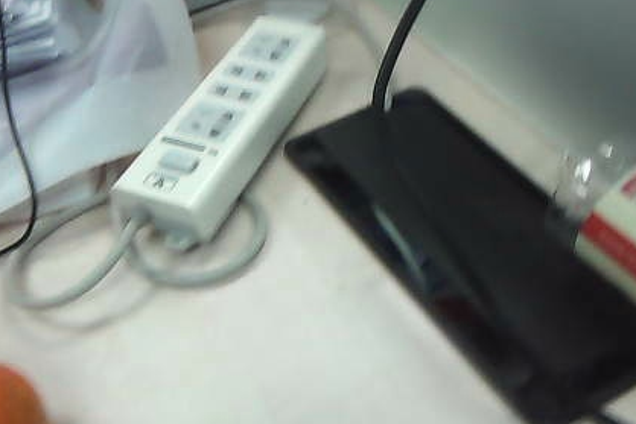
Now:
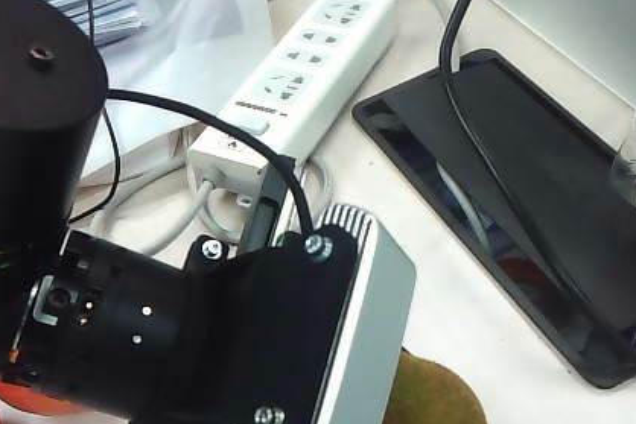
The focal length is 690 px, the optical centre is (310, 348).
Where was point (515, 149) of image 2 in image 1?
[449, 189]
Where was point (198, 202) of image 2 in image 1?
[124, 241]
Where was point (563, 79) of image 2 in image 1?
[493, 119]
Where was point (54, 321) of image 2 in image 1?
moved
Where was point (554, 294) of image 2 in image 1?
[494, 337]
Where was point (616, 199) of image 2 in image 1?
[551, 242]
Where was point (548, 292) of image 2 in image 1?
[488, 335]
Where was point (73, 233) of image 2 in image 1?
moved
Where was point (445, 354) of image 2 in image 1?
[387, 401]
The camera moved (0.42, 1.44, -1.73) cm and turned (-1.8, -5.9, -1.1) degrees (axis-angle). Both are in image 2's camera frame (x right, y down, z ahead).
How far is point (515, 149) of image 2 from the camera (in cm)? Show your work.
Same point in image 1: (449, 189)
Lens distortion: small
Without the rotation = (449, 189) rotated by (1.8, 5.9, 1.1) degrees = (530, 165)
Shift in y = 165 - 149 = 16 px
Pixels from centre = 165 - 348 = -183 px
Depth = (focal length × move down - pixels from centre × move ahead) / shift = (690 × 1.44 - (-183) × (-1.73)) / 16 = (993.6 - 316.59) / 16 = 677.01 / 16 = 42.3 cm
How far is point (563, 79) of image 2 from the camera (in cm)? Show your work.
Same point in image 1: (493, 119)
Lens distortion: small
Without the rotation = (493, 119) rotated by (1.8, 5.9, 1.1) degrees = (579, 91)
Shift in x = 579 - 563 = 16 px
Pixels from centre = 579 - 310 = 269 px
Depth = (focal length × move right - pixels from centre × move ahead) / shift = (690 × 0.42 - 269 × (-1.73)) / 16 = (289.8 - (-465.37)) / 16 = 755.17 / 16 = 47.2 cm
